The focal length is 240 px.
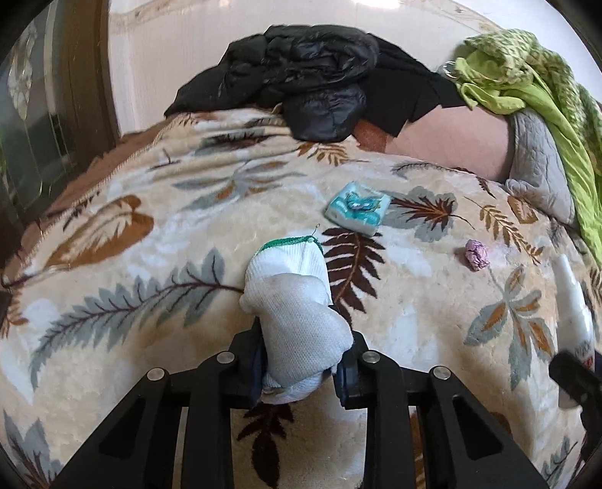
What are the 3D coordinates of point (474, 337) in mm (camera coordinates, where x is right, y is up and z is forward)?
(146, -77, 146)

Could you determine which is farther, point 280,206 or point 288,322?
point 280,206

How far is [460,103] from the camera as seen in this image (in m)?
0.421

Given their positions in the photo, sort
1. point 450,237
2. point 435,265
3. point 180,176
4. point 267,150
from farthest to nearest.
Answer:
point 267,150, point 180,176, point 450,237, point 435,265

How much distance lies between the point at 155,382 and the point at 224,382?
0.080 ft

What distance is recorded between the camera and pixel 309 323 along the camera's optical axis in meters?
0.077

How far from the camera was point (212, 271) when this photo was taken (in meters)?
0.161

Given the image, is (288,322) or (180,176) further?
(180,176)

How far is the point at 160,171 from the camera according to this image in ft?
0.960

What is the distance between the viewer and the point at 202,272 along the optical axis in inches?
6.27

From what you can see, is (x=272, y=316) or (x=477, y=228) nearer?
(x=272, y=316)

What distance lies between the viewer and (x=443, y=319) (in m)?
0.162

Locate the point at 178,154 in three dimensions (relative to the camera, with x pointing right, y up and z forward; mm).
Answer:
(-214, 160, 353)

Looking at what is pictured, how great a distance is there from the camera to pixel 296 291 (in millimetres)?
86

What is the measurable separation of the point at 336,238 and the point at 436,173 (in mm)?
312

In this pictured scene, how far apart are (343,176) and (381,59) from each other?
408 mm

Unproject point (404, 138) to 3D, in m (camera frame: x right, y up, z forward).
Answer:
(0.237, 0.247, 0.467)

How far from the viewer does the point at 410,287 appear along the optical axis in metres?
0.186

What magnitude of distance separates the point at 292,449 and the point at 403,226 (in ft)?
0.776

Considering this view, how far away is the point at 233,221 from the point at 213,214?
4.9 centimetres

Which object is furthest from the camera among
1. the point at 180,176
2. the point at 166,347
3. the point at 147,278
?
the point at 180,176

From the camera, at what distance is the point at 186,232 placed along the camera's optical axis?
20.9 centimetres

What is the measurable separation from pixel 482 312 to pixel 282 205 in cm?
21.5
